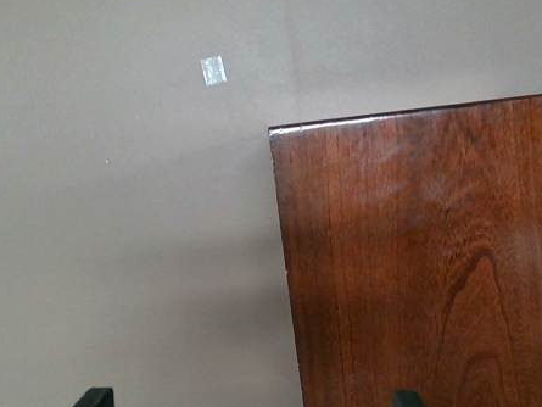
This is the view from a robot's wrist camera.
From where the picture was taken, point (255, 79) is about 21.9 inches away.
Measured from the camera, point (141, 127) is 22.2 inches away.
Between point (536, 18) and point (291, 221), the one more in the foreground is point (291, 221).
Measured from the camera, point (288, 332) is 23.5 inches away.
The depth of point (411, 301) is 14.7 inches.
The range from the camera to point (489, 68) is 21.6 inches.
